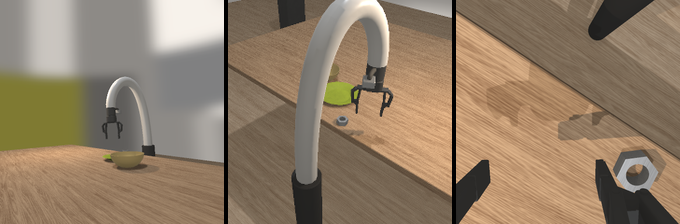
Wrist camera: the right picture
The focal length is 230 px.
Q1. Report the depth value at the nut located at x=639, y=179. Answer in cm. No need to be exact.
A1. Maybe 26 cm.

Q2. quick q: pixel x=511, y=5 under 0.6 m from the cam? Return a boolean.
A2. false

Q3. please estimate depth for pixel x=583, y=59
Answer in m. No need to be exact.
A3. It's roughly 1.10 m from the lens.

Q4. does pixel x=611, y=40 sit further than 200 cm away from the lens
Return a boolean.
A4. false

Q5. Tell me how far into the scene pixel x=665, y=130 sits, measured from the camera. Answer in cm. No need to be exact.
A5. The camera is 117 cm from pixel x=665, y=130.

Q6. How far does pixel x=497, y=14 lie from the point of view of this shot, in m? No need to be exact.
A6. Roughly 1.06 m.

